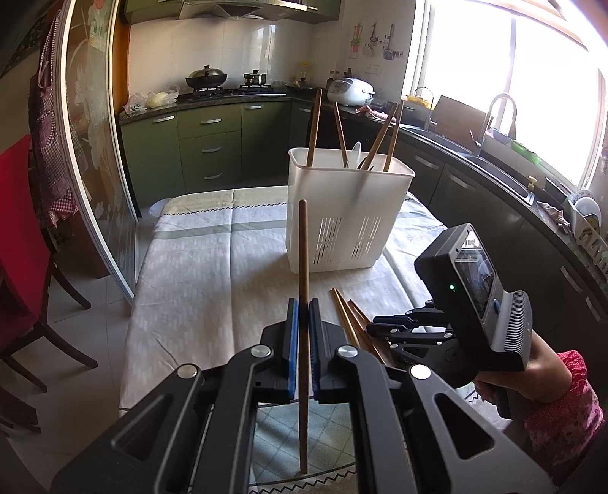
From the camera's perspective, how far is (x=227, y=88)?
164.3cm

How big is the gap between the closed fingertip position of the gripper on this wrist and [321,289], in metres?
0.18

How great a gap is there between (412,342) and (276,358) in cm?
16.4

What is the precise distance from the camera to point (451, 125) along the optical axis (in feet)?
3.48

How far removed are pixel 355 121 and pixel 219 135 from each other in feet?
3.14

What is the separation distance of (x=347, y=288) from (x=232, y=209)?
0.848ft

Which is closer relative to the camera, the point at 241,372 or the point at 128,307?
the point at 241,372

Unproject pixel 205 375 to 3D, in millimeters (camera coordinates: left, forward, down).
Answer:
(35, 72, 46)

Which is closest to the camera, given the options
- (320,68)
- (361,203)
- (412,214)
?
(361,203)

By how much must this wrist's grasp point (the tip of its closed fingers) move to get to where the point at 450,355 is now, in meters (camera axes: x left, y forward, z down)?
(-0.118, 0.013, 0.050)

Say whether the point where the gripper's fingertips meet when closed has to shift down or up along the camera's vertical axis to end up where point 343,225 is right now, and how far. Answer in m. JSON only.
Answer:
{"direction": "up", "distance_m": 0.063}

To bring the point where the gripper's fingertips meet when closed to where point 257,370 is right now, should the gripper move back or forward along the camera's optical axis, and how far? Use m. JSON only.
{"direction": "back", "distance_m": 0.057}

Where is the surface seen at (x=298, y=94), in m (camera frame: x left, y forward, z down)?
(0.032, 1.592, -1.242)

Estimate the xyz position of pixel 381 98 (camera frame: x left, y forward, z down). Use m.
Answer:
(-0.618, 1.468, -1.167)

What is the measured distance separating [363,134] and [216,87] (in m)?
1.22

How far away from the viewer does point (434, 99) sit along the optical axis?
119.9 cm

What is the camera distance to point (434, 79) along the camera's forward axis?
113.6 cm

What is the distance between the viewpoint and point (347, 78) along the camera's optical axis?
4.262 feet

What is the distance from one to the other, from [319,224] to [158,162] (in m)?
1.59

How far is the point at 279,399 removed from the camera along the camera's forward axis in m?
0.07

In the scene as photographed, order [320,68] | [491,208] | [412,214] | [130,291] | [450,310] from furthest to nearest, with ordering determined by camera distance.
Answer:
[320,68] → [130,291] → [491,208] → [412,214] → [450,310]

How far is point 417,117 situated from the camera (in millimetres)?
1247

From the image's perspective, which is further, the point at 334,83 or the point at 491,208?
the point at 334,83

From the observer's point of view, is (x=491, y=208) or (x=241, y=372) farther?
(x=491, y=208)

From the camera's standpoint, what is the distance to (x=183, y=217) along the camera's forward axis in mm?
397

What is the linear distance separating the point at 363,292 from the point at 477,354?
7.66 inches

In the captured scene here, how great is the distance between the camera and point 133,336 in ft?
0.71
